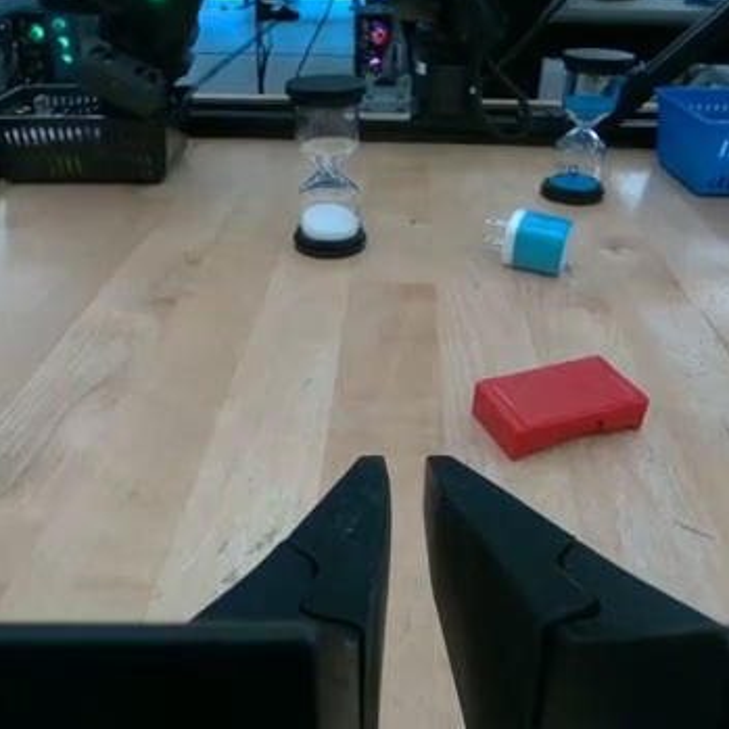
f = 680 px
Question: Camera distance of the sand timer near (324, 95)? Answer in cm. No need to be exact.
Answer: 37 centimeters

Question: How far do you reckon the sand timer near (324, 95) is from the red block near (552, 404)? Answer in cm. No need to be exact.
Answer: 21 centimeters

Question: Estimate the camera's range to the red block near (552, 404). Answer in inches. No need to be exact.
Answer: 10 inches

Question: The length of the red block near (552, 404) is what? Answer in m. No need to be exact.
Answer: 0.06 meters

